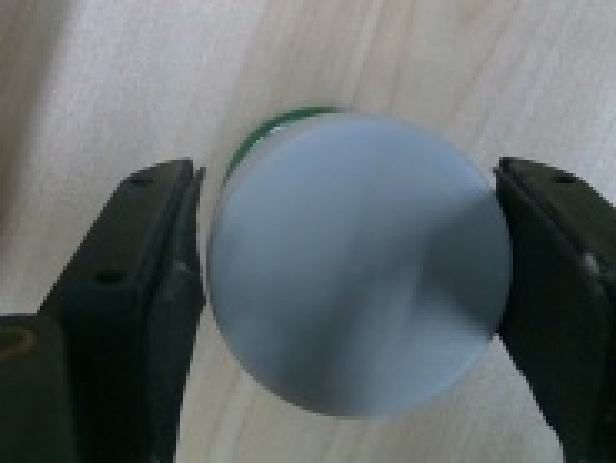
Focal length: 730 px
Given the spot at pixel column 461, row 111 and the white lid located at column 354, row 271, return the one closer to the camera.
Going with the white lid located at column 354, row 271.
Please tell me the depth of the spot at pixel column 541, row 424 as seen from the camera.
The camera is 16.6 cm from the spot at pixel column 541, row 424.
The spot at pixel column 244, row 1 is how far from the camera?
13.9 cm, roughly.
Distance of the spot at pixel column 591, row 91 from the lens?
That's 15.1 cm.
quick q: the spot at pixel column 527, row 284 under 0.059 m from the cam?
No
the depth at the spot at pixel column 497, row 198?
It's roughly 10.1 cm from the lens.
